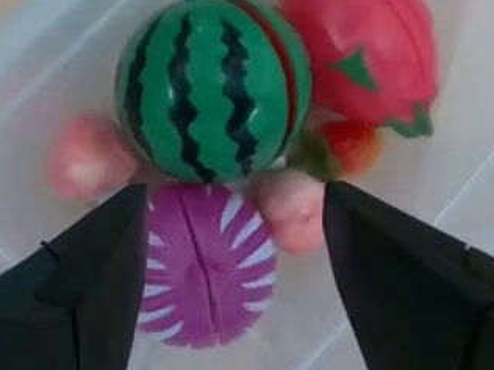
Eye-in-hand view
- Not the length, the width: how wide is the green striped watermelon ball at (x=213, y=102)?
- 2.3 in
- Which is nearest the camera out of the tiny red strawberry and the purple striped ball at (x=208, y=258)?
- the purple striped ball
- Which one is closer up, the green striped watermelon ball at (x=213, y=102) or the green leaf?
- the green striped watermelon ball
